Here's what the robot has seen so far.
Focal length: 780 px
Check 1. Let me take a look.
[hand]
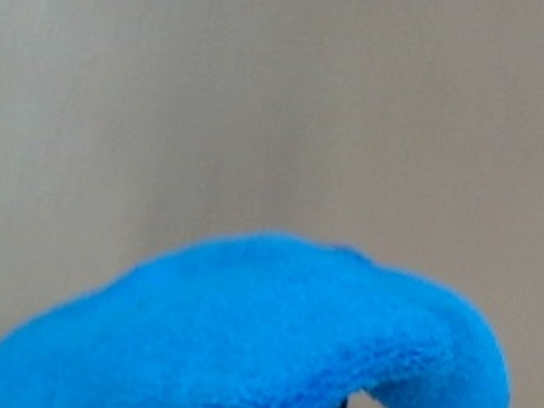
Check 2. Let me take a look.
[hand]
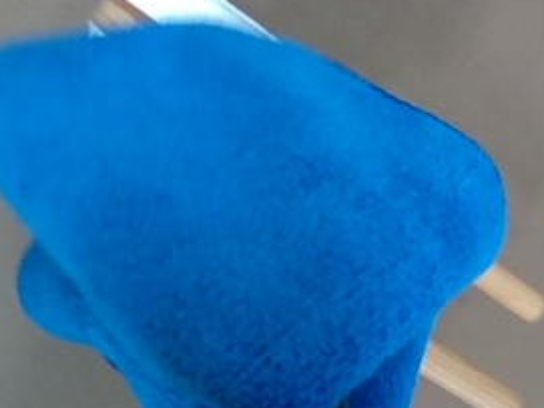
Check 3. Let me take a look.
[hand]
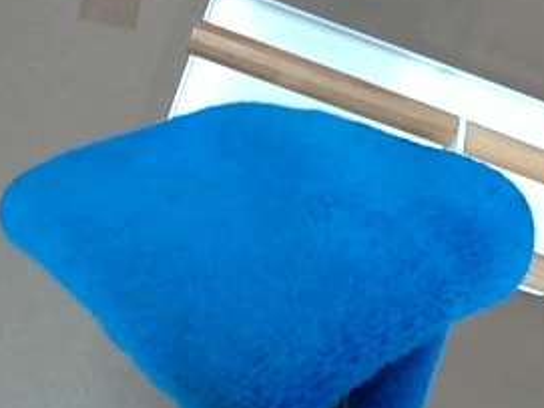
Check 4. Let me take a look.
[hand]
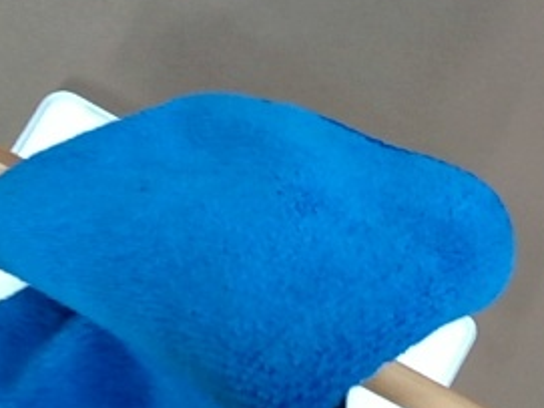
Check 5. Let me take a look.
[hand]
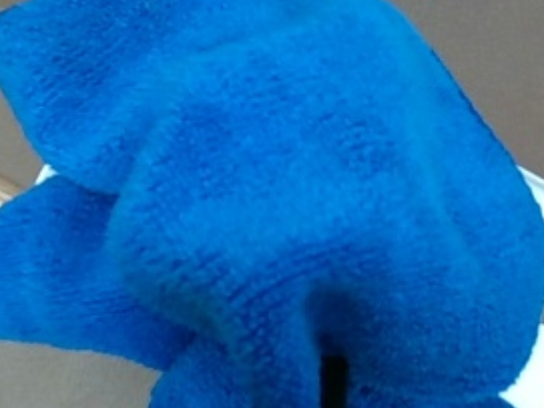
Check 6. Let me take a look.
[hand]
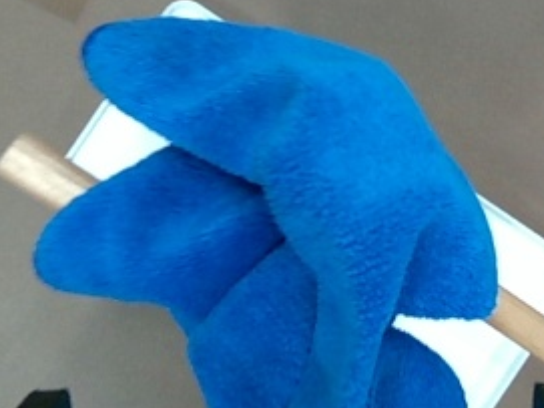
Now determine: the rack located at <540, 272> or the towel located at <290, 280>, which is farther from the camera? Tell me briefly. The rack, by depth.
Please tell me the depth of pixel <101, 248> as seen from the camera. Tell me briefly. Roughly 0.232 m.
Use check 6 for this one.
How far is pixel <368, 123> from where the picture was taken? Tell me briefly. 0.203 m from the camera.
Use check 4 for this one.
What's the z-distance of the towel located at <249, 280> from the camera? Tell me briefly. It's 0.145 m away.
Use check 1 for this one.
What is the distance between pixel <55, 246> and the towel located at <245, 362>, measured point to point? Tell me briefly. I'd say 0.341 m.
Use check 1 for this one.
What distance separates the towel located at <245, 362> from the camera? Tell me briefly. Approximately 0.138 m.
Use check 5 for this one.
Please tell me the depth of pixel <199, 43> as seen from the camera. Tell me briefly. 0.157 m.
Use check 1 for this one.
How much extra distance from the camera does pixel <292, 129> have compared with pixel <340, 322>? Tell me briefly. Close to 0.368 m.
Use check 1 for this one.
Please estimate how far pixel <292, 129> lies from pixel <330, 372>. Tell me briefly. approx 0.380 m
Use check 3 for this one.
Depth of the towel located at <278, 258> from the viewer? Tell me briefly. Maybe 0.156 m.
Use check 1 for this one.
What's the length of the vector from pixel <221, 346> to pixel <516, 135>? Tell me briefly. Roughly 0.455 m.
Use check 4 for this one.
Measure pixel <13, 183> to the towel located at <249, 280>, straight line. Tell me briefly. My estimate is 0.062 m.
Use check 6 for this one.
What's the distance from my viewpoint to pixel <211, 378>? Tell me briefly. Somewhere near 0.232 m.
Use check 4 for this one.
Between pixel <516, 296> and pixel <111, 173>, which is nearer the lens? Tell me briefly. The closer one is pixel <111, 173>.
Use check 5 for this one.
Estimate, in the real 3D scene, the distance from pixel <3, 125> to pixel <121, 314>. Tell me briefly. ~0.173 m
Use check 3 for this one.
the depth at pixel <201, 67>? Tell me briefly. I'd estimate 0.409 m.
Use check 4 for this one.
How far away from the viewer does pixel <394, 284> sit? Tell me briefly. Close to 0.140 m.
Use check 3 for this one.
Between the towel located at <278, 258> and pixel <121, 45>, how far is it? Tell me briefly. I get 0.283 m.
